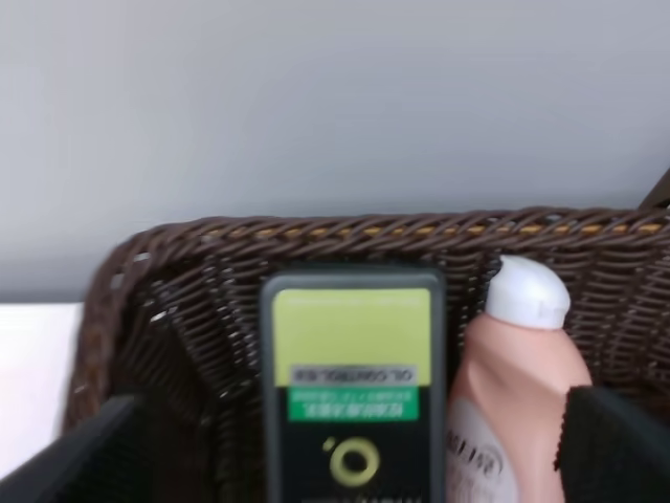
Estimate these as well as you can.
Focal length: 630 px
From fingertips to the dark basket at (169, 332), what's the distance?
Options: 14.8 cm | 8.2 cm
14.8 cm
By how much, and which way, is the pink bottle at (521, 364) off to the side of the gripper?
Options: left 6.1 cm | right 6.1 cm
right 6.1 cm
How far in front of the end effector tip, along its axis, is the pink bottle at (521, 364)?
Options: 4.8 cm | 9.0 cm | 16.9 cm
9.0 cm
